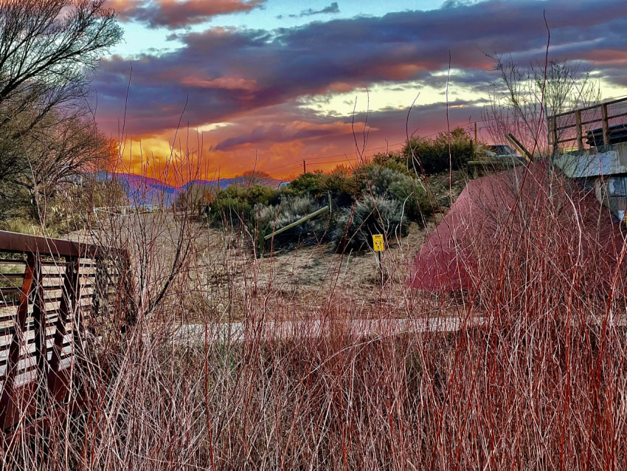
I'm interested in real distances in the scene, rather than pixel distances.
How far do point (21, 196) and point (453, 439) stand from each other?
13.5 meters

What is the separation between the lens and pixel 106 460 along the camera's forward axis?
2283 millimetres

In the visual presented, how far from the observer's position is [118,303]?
388 centimetres

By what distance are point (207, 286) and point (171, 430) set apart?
6.35m

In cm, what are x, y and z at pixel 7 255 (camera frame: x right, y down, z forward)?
(-682, 45, 1243)

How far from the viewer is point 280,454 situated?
2668mm

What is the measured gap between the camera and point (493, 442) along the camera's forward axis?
2.07 m

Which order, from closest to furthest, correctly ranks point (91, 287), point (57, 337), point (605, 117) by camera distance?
1. point (57, 337)
2. point (91, 287)
3. point (605, 117)

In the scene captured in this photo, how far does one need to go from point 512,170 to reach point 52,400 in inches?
322

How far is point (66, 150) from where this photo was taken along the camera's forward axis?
46.5 feet

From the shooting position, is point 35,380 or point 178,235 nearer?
point 35,380

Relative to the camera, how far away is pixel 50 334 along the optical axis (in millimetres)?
3426

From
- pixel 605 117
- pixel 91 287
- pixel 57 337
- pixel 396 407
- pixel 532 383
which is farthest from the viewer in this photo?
pixel 605 117

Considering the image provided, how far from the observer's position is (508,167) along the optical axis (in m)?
9.25

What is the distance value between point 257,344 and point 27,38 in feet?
47.9

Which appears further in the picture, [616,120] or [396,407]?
[616,120]

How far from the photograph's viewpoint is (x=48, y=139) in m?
13.3

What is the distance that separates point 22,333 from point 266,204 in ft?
45.8

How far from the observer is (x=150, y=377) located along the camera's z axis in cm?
304

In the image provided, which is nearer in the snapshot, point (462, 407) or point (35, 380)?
point (462, 407)

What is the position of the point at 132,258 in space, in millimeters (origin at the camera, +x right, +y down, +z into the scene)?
(-1265, 157, 3902)

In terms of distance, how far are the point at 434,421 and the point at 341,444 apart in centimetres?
65

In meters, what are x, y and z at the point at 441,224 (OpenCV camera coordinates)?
(2.57, -0.21, 11.20)
